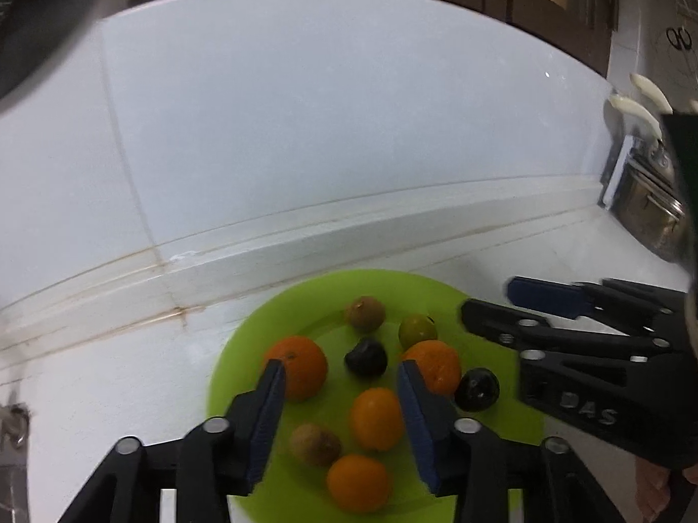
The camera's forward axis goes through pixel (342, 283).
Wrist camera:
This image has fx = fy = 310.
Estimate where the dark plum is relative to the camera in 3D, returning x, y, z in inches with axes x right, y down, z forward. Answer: (0.6, 1.7, 7.5)
